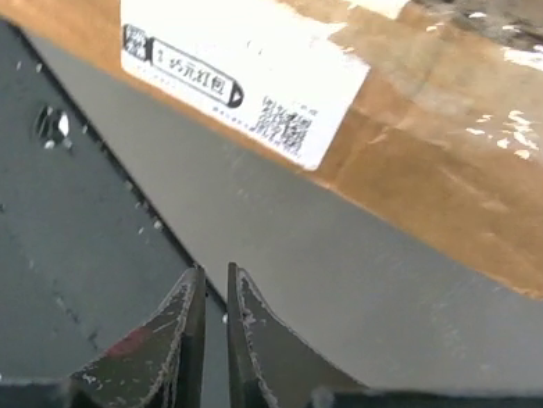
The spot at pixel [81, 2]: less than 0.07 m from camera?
nope
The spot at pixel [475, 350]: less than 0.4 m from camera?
yep
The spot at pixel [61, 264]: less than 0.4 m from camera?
yep
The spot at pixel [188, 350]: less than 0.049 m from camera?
nope
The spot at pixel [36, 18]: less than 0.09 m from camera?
nope
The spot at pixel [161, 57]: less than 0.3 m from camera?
yep
